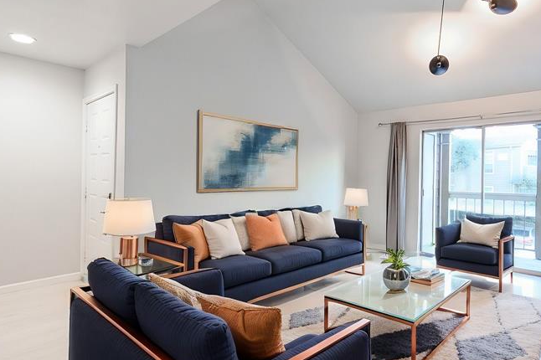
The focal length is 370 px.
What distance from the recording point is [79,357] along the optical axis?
1874 mm

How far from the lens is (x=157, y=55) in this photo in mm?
3888

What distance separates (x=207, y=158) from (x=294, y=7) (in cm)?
223

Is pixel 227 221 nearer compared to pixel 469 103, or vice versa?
pixel 227 221

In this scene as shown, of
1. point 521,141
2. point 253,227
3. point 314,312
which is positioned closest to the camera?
point 314,312

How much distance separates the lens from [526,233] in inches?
195

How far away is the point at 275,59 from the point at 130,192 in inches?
104

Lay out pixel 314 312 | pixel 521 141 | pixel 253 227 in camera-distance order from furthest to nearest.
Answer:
pixel 521 141
pixel 253 227
pixel 314 312

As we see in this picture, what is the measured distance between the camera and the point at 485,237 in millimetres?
4193

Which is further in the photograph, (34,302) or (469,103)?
(469,103)

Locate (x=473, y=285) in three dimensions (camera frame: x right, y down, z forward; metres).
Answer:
(2.39, 1.23, 4.19)

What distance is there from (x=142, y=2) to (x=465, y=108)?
14.8ft

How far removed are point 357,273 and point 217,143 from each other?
7.89ft

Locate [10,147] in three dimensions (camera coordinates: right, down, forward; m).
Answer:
(-2.71, -0.35, 4.09)

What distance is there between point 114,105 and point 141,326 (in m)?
2.85

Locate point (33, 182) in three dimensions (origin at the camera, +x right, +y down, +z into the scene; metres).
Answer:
(-2.56, 0.02, 4.24)

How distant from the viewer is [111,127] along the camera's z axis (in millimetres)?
3877

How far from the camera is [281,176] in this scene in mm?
5127

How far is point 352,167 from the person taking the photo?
6.45m

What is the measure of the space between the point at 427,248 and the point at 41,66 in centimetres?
581

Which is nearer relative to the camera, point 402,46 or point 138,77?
point 138,77

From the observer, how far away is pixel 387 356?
8.48 ft

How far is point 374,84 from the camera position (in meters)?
5.56
